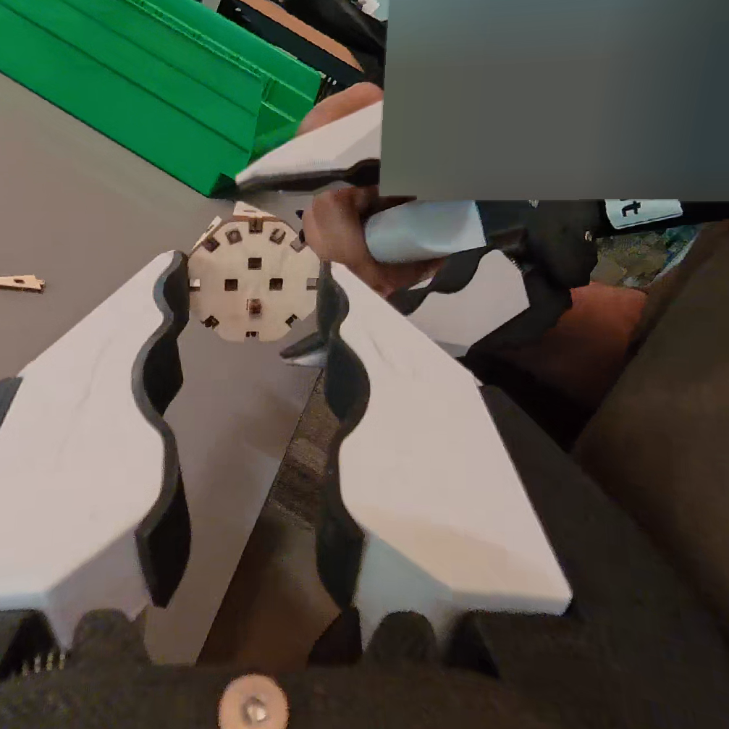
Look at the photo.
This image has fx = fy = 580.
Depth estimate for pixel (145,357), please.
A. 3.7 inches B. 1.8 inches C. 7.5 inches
A
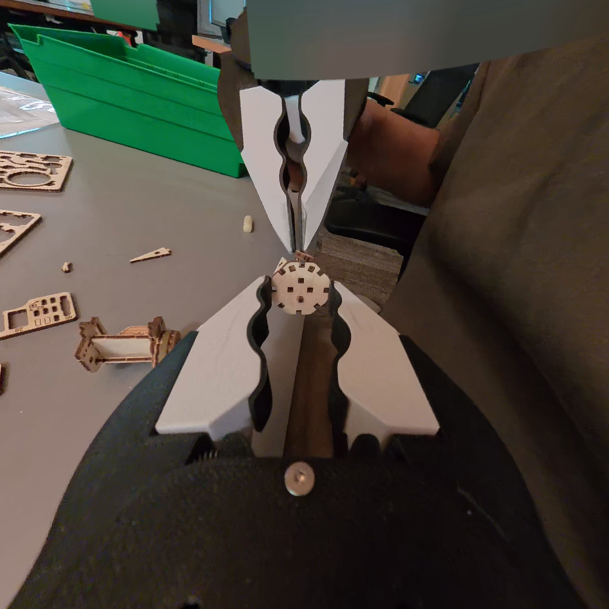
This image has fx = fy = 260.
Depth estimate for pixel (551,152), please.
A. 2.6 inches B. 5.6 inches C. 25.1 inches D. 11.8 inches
B
